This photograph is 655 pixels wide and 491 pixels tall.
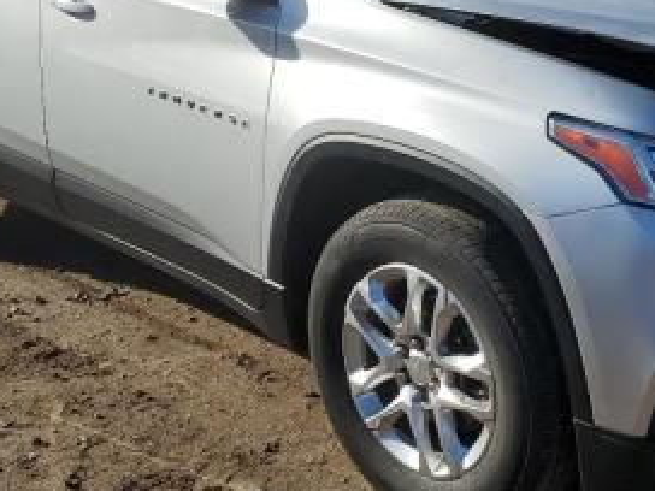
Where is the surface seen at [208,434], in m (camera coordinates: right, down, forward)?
(-0.35, 0.56, 3.94)

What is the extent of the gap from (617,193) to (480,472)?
0.83 meters

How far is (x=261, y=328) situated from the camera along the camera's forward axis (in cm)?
381

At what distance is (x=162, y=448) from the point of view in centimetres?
387

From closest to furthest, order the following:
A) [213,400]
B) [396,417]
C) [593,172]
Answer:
[593,172] < [396,417] < [213,400]

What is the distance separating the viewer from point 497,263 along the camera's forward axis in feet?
9.68

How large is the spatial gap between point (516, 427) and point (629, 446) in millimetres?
286

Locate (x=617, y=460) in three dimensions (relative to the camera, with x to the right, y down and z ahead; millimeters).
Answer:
(642, 476, 2830)

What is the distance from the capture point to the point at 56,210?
459cm

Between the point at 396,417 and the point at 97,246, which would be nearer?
the point at 396,417

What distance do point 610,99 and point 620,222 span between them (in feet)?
0.91

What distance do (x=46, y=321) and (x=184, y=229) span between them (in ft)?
3.64

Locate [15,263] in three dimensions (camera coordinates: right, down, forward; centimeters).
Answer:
(-128, 7, 544)

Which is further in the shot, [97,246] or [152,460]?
[97,246]

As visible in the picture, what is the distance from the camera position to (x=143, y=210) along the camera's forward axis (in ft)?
13.4

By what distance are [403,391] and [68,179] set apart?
5.33 ft

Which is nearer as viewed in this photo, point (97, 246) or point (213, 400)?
point (213, 400)

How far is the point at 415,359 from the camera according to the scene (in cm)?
325

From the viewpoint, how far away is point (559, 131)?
9.12ft

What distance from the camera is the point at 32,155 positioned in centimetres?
456

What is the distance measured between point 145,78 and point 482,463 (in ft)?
5.24

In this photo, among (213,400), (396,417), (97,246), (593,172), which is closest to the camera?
(593,172)

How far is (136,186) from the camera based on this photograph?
406 centimetres
